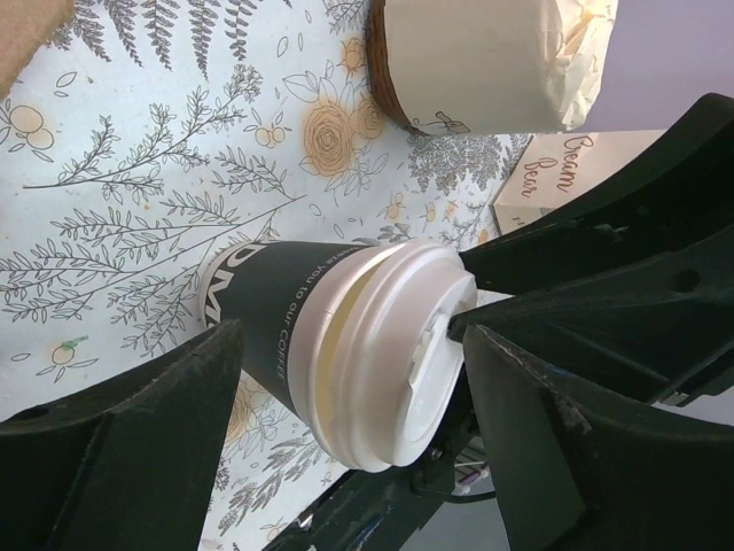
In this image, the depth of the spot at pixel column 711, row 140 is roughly 6.1 inches.
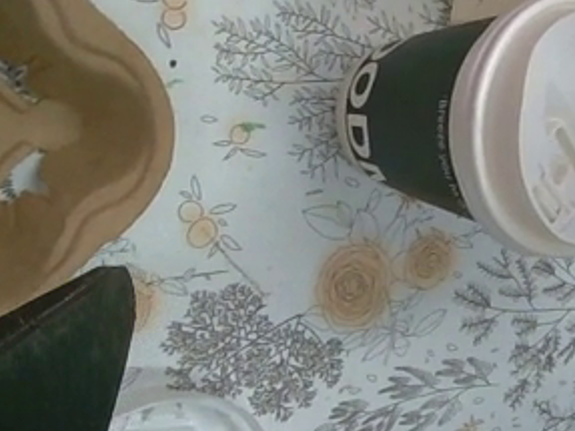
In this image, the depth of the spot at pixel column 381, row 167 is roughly 12.2 inches.
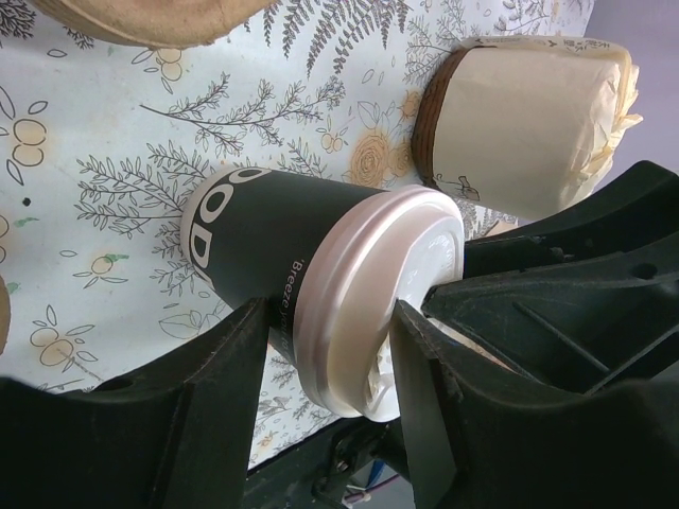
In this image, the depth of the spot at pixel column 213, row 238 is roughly 7.0 inches.
